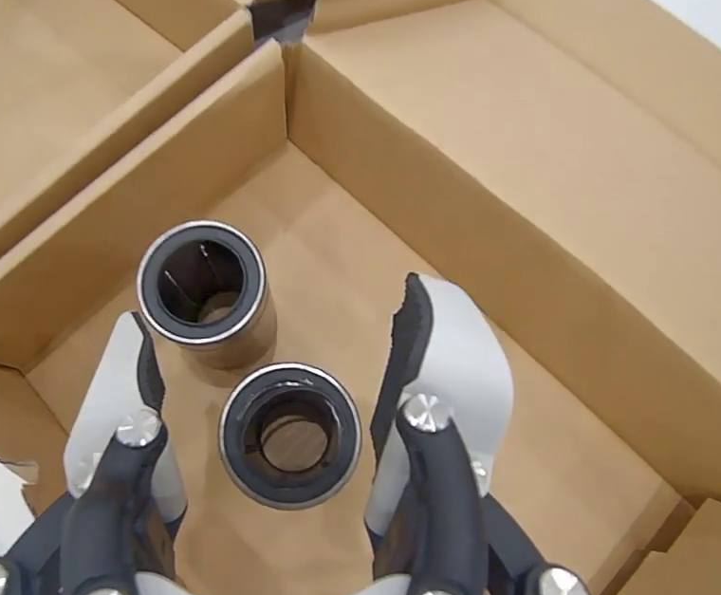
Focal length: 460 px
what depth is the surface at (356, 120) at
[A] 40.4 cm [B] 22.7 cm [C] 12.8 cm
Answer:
[B]
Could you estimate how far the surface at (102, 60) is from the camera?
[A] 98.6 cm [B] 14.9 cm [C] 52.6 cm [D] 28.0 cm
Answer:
[D]
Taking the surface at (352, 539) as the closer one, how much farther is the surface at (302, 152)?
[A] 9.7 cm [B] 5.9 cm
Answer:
[B]
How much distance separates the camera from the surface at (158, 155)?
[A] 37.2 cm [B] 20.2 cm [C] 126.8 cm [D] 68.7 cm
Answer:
[B]
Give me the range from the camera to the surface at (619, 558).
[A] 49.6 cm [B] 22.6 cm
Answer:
[B]
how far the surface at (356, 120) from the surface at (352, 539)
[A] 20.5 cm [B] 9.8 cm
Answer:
[A]
